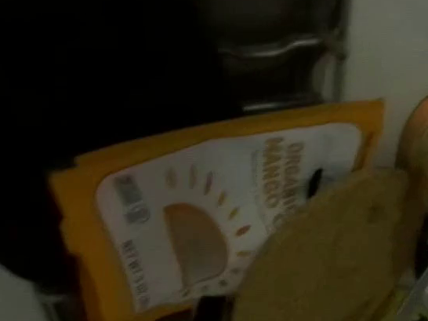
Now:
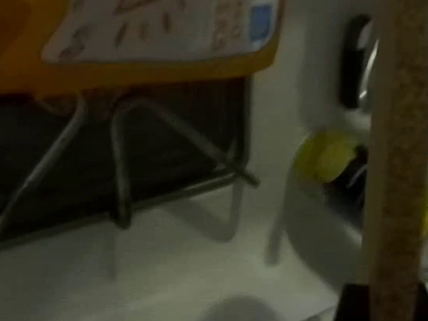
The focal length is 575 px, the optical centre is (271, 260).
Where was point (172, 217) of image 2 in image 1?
out of view
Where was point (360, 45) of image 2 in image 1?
out of view
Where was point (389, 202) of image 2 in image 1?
moved
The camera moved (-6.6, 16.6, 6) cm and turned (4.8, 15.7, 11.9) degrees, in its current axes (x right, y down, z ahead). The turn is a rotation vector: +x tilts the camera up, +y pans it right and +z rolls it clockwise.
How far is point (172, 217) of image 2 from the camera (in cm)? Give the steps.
Match in image 1: out of view, so can't triangulate
Depth by eye ≈ 42.6 cm
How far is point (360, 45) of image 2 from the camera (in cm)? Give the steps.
Match in image 1: out of view, so can't triangulate
Depth by eye ≈ 41.5 cm
